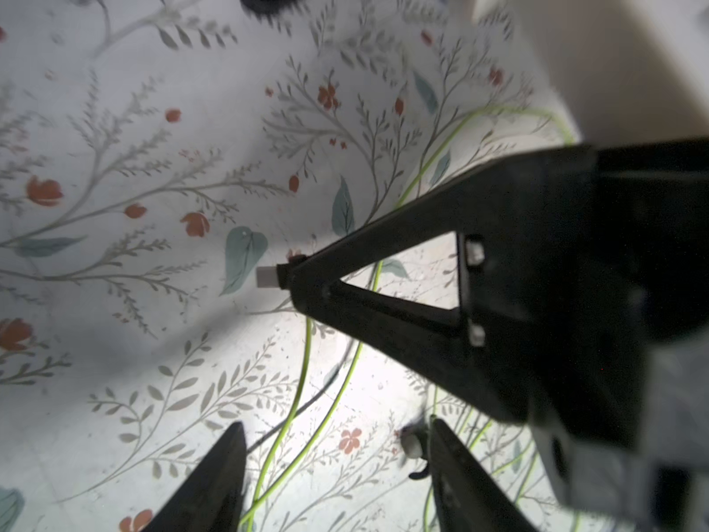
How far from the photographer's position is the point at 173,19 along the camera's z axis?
0.132 m

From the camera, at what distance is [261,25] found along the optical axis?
15.0cm

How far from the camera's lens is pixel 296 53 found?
0.158 m

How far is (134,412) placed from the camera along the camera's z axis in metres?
0.124

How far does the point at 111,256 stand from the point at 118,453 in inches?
3.11

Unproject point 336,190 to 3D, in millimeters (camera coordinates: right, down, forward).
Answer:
(-11, -40, 168)

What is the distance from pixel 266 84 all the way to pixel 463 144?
0.135 meters

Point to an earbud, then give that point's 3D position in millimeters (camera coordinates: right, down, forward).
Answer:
(411, 444), at (34, 101, 184)

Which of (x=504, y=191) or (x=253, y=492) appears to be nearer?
(x=504, y=191)

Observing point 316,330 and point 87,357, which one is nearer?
point 87,357

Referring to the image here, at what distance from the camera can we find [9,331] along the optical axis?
10.6cm

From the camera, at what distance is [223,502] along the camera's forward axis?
0.244 ft

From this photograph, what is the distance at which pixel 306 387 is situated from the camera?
15.9 centimetres

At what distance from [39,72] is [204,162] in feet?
0.217

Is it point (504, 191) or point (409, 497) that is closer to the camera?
point (504, 191)

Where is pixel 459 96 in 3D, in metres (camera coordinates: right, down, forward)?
(0.071, -0.109, 0.210)

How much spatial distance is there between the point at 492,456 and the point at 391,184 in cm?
19.3

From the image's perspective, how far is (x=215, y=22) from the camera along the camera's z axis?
14.0 cm
